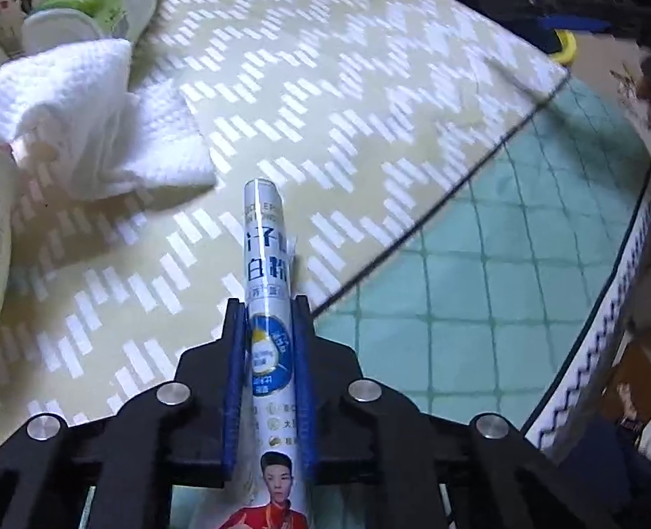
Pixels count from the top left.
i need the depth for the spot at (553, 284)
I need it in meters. 0.165m
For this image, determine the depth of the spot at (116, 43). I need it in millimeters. 139mm
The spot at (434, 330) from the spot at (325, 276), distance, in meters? 0.046m
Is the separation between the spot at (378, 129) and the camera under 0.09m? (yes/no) no
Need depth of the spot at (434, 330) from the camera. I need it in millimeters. 151mm
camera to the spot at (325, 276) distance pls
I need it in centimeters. 15.7cm
